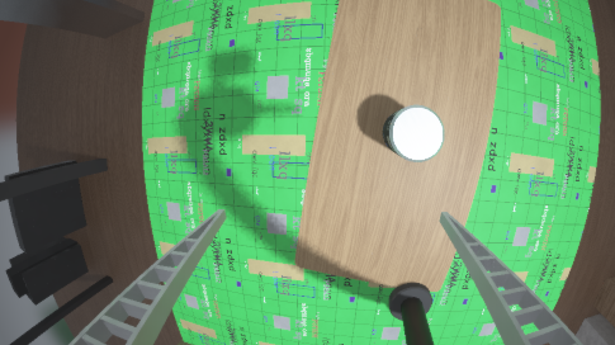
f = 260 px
1. How long is a straight line from the fingertips to the can?
(A) 228 mm
(B) 961 mm
(C) 368 mm
(D) 595 mm
(A)
